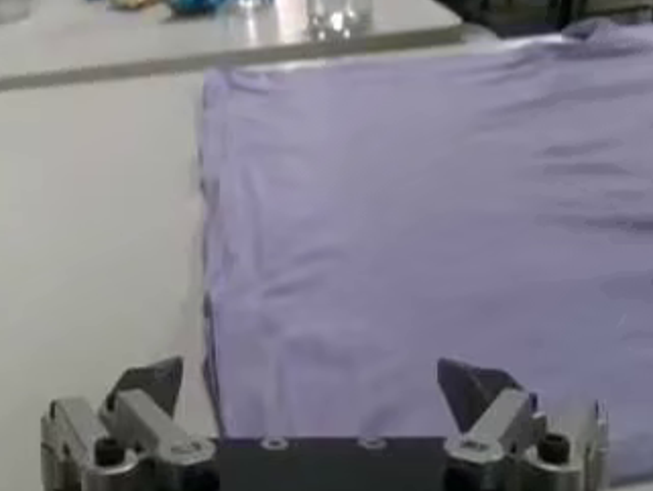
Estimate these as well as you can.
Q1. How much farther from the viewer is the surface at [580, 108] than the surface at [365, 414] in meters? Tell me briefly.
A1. Roughly 0.204 metres.

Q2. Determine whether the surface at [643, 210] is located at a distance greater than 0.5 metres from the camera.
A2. No.

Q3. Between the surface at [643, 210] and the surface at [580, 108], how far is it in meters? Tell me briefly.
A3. Just about 0.140 metres.

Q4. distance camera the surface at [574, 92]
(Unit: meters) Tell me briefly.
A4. Maybe 0.496 metres.

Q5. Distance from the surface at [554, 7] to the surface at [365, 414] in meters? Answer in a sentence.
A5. It comes to 3.760 metres.

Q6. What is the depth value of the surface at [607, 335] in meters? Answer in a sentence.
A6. It's 0.274 metres away.

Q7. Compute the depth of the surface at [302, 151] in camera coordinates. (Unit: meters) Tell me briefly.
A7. Maybe 0.432 metres.

